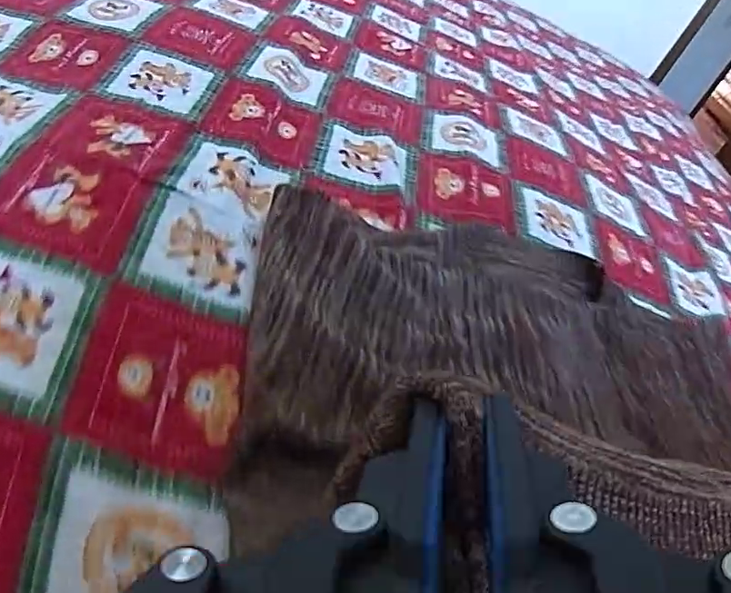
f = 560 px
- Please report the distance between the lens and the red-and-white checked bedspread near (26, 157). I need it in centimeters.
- Around 29.5 centimeters
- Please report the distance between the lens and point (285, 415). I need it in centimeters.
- Around 25.3 centimeters
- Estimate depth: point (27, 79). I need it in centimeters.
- Around 34.5 centimeters
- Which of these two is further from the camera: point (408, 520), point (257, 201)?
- Point (257, 201)
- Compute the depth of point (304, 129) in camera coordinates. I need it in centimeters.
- Around 44.7 centimeters
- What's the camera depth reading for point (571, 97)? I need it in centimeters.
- Around 82.9 centimeters
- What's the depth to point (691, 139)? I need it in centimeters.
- Around 97.3 centimeters
